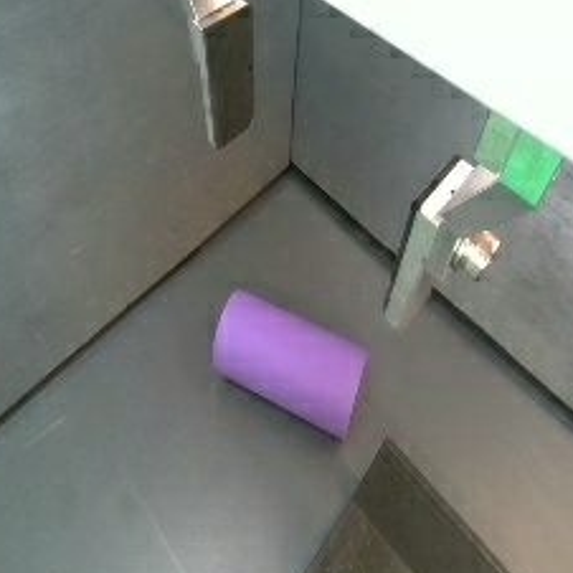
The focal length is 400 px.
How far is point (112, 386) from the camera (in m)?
0.306
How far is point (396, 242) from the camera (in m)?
0.351
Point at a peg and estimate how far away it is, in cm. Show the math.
Pixel: (290, 366)
Edge pixels: (220, 328), (356, 396)
Size in pixels = √((356 - 220)² + (396 - 328)²) = 152 px
Real size ≈ 9.8 cm
Distance = focal length · real size / size in pixels = 400 · 9.8 / 152 = 25.8 cm
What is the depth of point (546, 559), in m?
0.251
